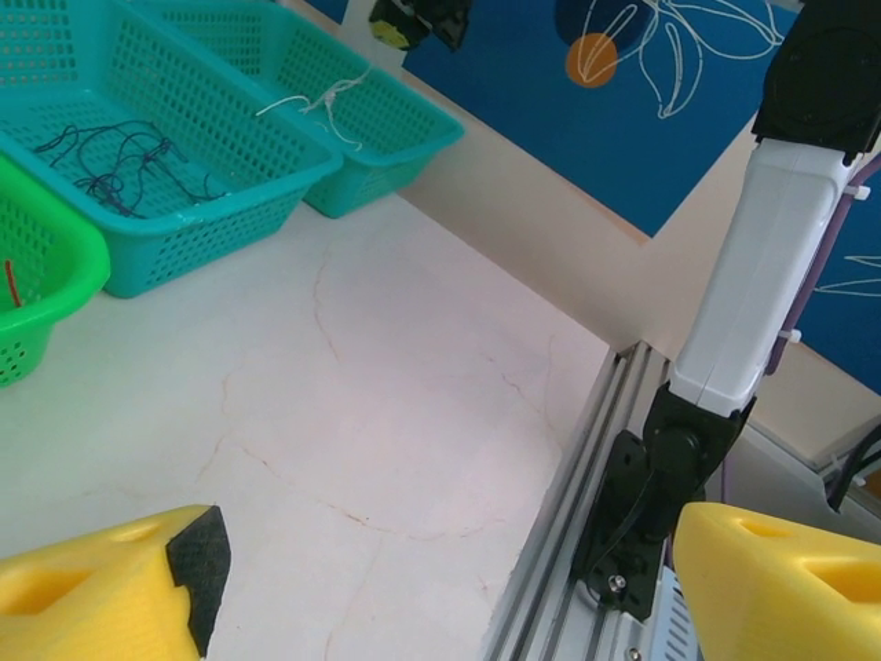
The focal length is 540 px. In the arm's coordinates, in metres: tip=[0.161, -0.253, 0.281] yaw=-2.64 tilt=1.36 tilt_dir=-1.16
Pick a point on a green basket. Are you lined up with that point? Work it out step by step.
Green basket: at (52, 251)
Where the gripper would land if it went straight down: below the image
Offset right in the image: about -0.193 m
Offset up in the image: about 0.243 m
Image right, in the arm's axes = (cos(yaw), sin(yaw)) = (cos(-2.64), sin(-2.64)) = (-0.877, -0.481)
Image up, in the arm's axes = (-sin(yaw), cos(yaw)) = (0.481, -0.877)
Move = offset right * image right + offset up * image up = -0.193 * (-0.877, -0.481) + 0.243 * (0.481, -0.877) = (0.286, -0.120) m
Target = tip + move = (0.161, -0.253) + (0.286, -0.120) = (0.447, -0.373) m
Length of the move = sqrt(0.286^2 + (-0.120)^2) = 0.310 m
Lined up (within 0.02 m)? 0.310 >= 0.02, so no
